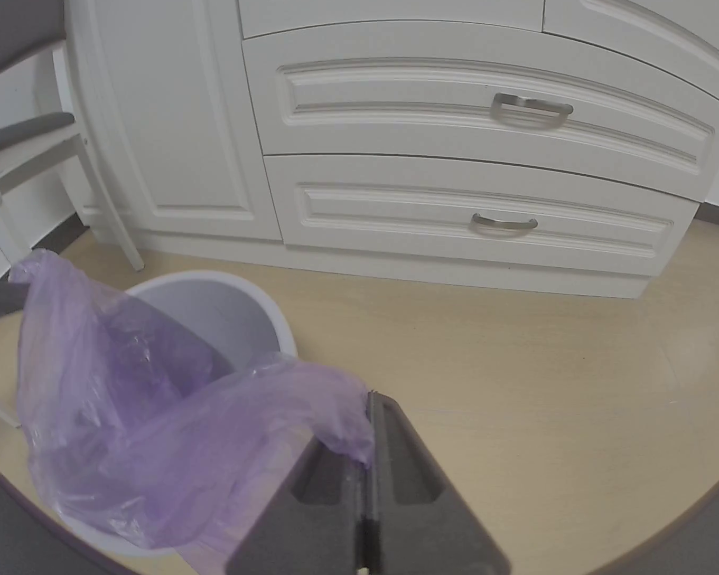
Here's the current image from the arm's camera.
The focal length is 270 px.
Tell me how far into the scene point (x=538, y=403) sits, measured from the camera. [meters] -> About 0.358 m.
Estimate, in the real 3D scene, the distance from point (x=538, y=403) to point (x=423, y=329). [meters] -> About 0.221 m.
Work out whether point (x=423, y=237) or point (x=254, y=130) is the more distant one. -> Point (x=423, y=237).
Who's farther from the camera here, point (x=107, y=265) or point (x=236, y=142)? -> Point (x=107, y=265).
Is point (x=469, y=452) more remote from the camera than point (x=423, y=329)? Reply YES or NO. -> NO.
